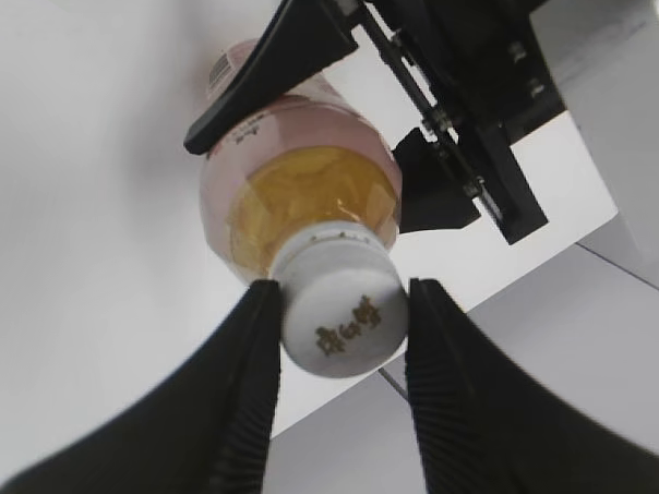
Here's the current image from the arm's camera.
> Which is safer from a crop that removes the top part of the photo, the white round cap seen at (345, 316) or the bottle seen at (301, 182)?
The white round cap
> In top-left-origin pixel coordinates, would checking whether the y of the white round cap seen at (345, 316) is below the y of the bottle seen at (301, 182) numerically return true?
No
